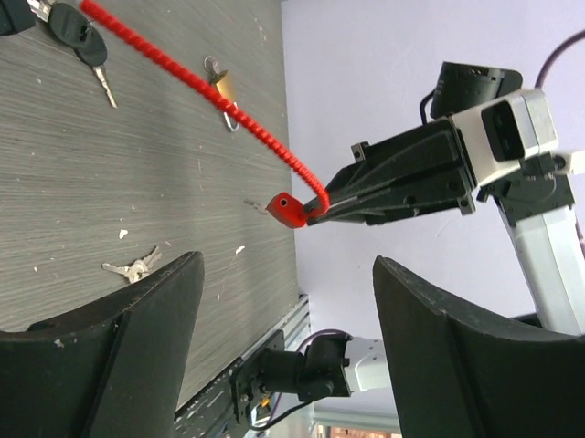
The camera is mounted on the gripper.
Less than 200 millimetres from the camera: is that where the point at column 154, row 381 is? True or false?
True

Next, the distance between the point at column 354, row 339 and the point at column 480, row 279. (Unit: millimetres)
377 millimetres

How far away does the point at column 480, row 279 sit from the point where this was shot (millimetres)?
758 millimetres

